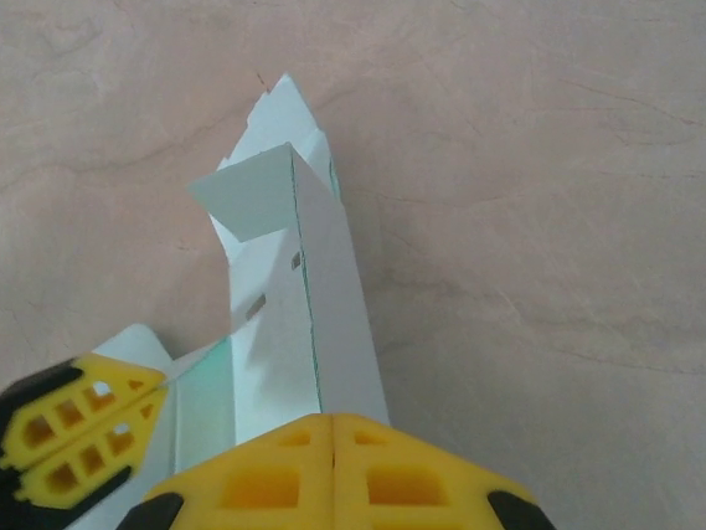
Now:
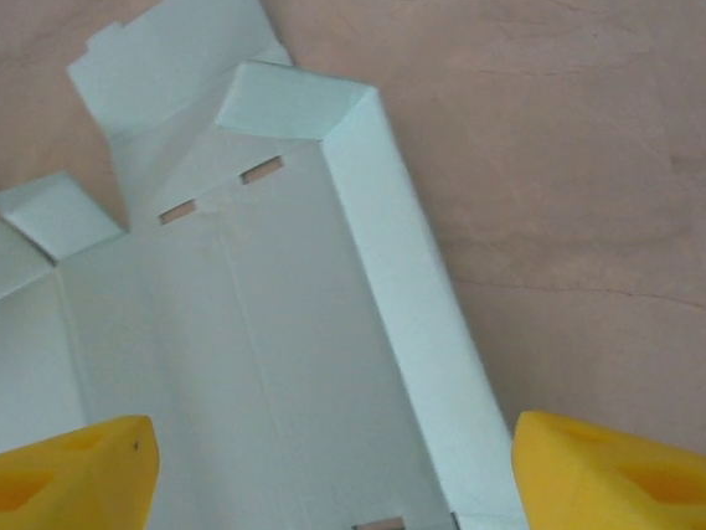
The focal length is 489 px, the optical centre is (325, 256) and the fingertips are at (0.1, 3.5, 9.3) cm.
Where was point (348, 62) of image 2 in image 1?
[474, 160]
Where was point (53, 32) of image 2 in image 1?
[212, 126]
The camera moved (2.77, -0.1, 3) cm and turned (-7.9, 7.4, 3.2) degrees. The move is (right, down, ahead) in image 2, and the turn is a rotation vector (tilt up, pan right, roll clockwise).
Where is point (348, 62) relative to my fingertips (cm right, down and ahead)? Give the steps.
In image 1: (474, 160)
Lens distortion: small
Without the rotation = (474, 160) rotated by (7.9, -7.4, -3.2) degrees = (404, 85)
Shift in x = 404 − 348 = 56 px
Pixels from centre = 404 − 325 = 79 px
Depth = (focal length × move right − pixels from centre × move ahead) ÷ shift = (489 × 2.77 − 79 × 3) ÷ 56 = (1354.53 − 237) ÷ 56 = 1117.53 ÷ 56 = 20.0 cm
Right of the camera = (x − centre x) × depth ÷ focal length = (348 − 325) × 20.0 ÷ 489 = 0.9 cm
Down from the camera = (y − centre y) × depth ÷ focal length = (62 − 256) × 20.0 ÷ 489 = -7.9 cm
Offset = (right, down, depth) − fingertips = (0.9, -7.9, 20.0) − (0.1, 3.5, 9.3) = (0.8, -11.4, 10.7) cm
Would closing now pinch that exact spot? no
